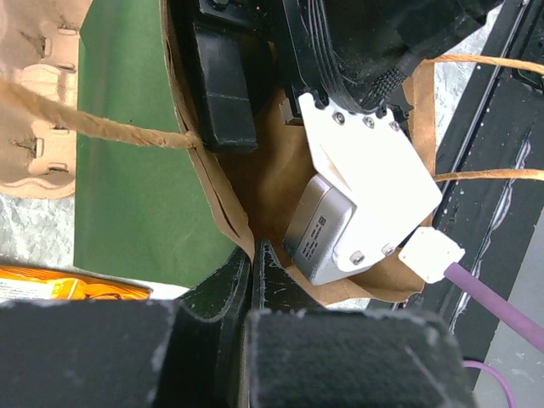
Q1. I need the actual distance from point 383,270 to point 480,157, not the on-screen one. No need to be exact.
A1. around 330 millimetres

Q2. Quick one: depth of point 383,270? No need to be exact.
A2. around 170 millimetres

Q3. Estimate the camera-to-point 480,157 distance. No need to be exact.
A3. around 412 millimetres

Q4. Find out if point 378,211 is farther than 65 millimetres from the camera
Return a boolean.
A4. true

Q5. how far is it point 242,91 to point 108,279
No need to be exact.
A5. around 305 millimetres

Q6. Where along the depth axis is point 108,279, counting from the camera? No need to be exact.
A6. around 359 millimetres

